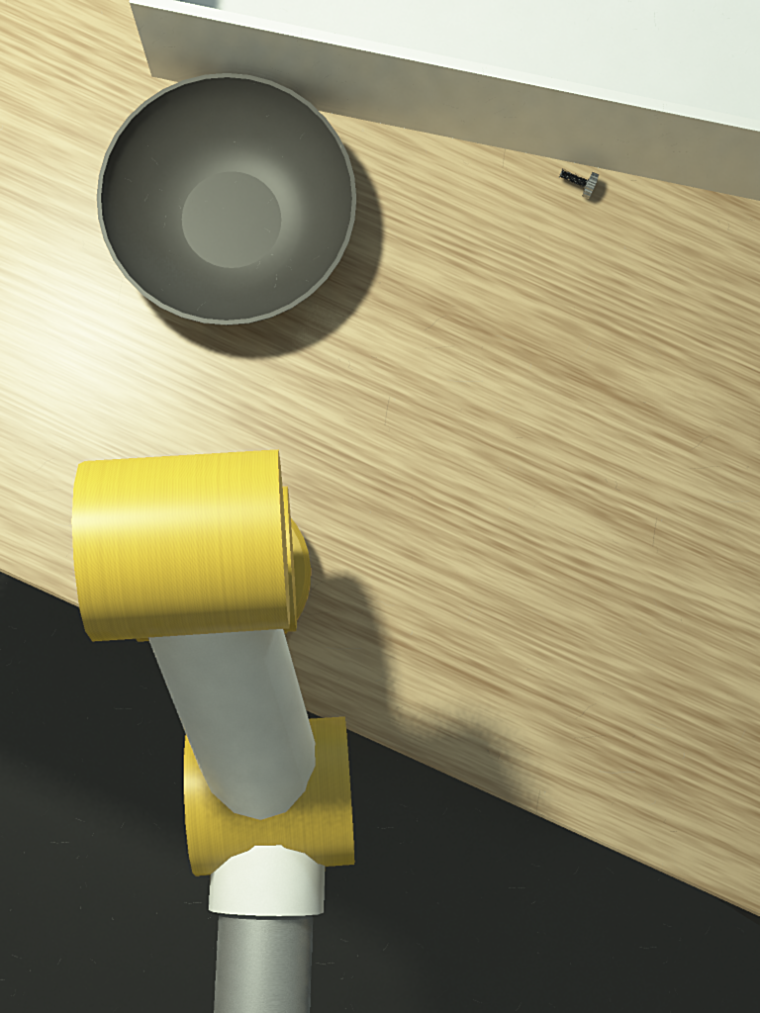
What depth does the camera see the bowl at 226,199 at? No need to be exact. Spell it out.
One hundred four centimetres

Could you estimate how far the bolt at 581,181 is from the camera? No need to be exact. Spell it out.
One hundred four centimetres

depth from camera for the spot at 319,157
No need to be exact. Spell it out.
One hundred two centimetres

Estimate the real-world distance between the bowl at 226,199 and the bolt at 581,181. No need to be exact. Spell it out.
Twenty-six centimetres

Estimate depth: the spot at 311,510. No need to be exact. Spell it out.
One hundred two centimetres

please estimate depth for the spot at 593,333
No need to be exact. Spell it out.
One hundred four centimetres

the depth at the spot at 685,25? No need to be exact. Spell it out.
One hundred six centimetres

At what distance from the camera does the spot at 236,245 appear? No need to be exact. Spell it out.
One hundred three centimetres

